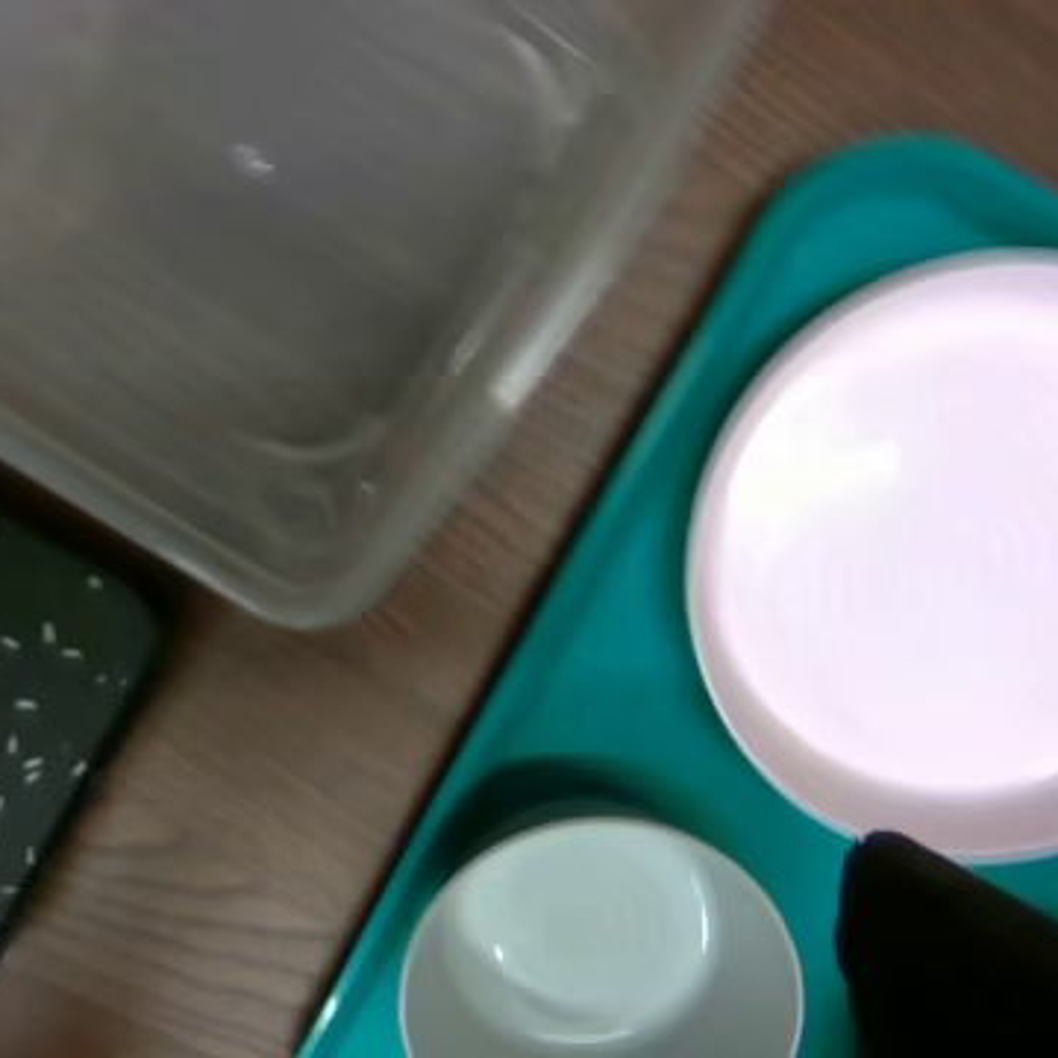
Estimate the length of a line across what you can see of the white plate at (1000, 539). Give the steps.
Physical size ≈ 18.7 cm
Edges: (999, 254), (999, 856)
Size in the image = 856 - 254 = 602 px
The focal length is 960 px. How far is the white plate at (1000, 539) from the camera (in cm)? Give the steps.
Distance from the camera = focal length × physical size / size in the image = 960 × 18.7 / 602 = 29.8 cm
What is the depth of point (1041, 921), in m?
0.073
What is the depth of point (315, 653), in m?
0.320
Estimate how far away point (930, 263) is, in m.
0.291
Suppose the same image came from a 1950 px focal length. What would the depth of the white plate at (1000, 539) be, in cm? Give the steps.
Distance from the camera = focal length × physical size / size in the image = 1950 × 18.7 / 602 = 60.6 cm
